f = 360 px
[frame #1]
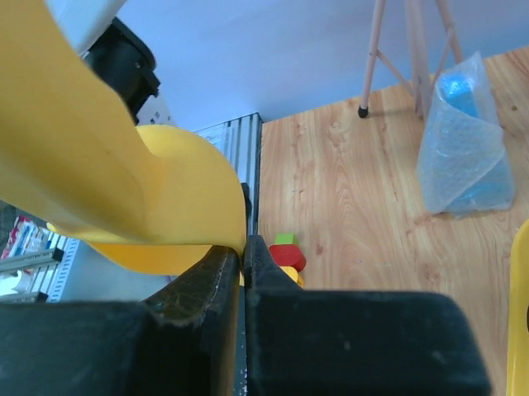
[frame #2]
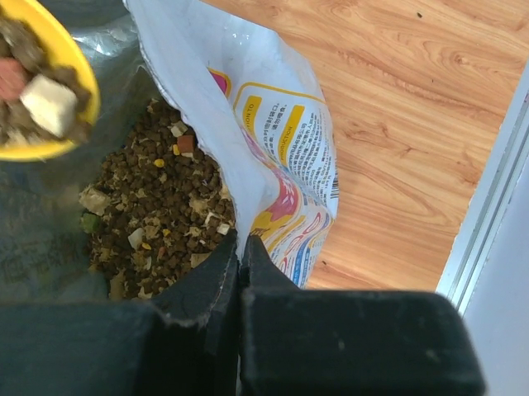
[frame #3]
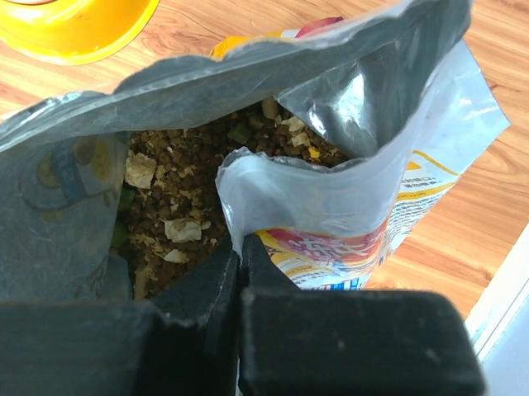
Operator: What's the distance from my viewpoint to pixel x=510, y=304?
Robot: 45.3 centimeters.
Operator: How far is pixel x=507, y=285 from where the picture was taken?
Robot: 42.1 centimeters.
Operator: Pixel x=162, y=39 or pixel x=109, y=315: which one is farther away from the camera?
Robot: Pixel x=162, y=39.
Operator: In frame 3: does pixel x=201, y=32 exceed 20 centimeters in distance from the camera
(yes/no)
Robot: Yes.
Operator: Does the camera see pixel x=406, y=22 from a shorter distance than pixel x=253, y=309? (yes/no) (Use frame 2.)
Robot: No.
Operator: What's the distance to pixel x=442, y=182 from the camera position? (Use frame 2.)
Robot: 44.3 centimeters.
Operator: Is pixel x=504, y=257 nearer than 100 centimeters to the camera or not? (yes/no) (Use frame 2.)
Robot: Yes.
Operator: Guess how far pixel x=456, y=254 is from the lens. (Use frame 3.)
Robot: 38.1 centimeters.
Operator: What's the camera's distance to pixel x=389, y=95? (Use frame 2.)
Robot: 42.5 centimeters.
